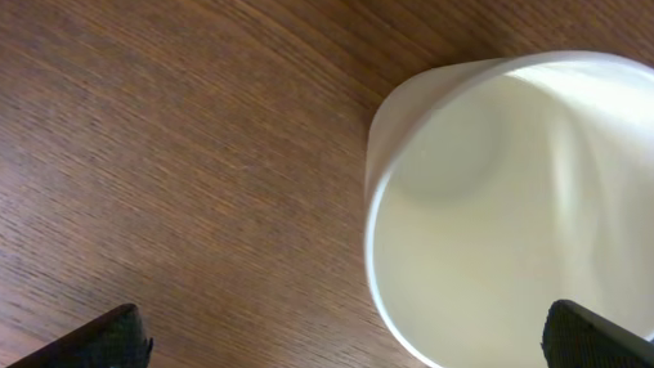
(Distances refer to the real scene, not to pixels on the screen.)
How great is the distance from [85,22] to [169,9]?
0.097ft

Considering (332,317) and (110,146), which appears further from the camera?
(332,317)

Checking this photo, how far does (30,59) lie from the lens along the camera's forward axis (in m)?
0.153

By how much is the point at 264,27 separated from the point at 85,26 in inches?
2.44

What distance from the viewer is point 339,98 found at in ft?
0.517

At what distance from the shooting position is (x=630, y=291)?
101 mm

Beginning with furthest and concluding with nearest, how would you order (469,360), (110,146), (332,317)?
(332,317) → (110,146) → (469,360)

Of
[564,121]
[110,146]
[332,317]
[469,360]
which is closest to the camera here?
[469,360]

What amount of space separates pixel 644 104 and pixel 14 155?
8.06 inches

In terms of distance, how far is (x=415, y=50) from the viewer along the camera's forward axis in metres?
0.151

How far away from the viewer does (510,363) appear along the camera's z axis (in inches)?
3.95

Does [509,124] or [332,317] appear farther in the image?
[332,317]

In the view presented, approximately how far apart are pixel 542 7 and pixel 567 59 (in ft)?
0.291

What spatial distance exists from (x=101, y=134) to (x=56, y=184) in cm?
2.9

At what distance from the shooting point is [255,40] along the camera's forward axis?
150 millimetres

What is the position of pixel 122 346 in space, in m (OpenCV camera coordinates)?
(-0.042, 0.034, 0.089)

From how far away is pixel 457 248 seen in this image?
15.0 cm

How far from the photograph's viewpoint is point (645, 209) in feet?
0.333

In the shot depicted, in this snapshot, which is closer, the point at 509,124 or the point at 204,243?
the point at 509,124

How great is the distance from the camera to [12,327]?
19.3cm

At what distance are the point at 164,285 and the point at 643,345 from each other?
0.564ft

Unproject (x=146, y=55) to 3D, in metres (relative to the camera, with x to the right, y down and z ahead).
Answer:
(-0.065, -0.046, 0.152)

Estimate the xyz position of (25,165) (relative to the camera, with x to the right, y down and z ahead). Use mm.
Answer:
(-116, -7, 166)
